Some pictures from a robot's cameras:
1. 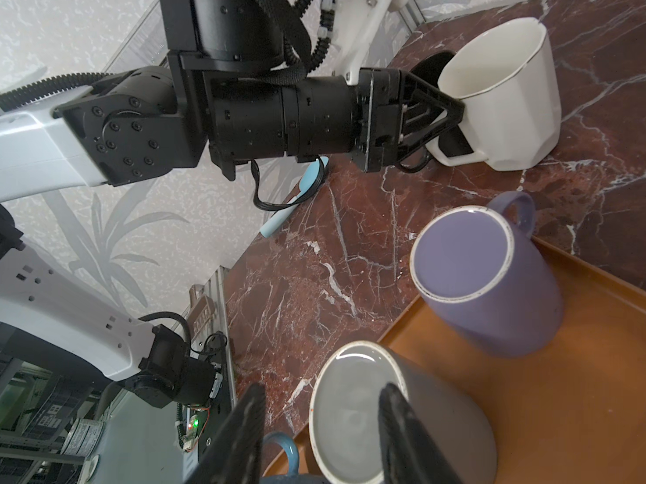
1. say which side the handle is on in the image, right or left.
right
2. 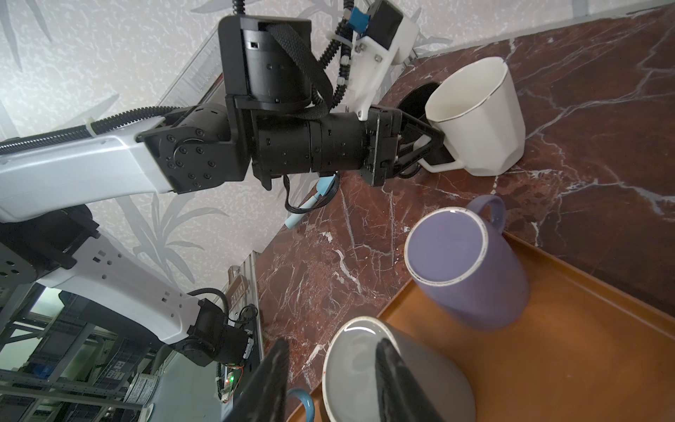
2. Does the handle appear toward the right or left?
right
